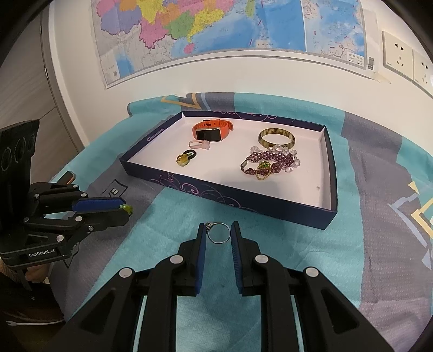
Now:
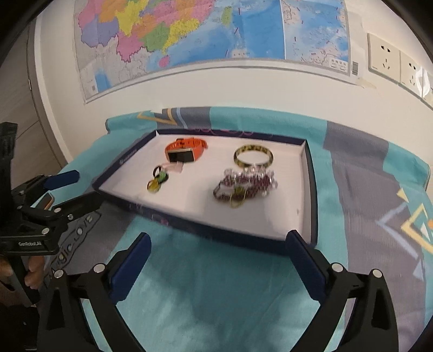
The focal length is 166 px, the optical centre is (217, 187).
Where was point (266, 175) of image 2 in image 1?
[289, 153]
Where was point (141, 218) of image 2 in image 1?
[171, 189]
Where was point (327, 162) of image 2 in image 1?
[345, 149]
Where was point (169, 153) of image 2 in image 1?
[197, 131]
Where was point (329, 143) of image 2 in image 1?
[346, 131]
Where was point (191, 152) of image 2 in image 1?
[218, 131]
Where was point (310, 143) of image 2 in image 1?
[329, 130]
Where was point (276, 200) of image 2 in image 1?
[298, 176]
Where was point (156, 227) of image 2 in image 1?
[186, 196]
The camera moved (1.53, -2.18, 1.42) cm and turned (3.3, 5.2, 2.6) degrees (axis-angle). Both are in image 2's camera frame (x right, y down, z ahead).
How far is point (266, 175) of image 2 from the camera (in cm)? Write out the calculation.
Match in image 1: (289, 153)
Lens distortion: too large to triangulate
Depth by eye ≈ 19.6 cm
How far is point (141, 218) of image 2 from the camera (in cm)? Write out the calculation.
Match in image 1: (171, 189)
Lens distortion: too large to triangulate
Depth by eye ≈ 19.2 cm
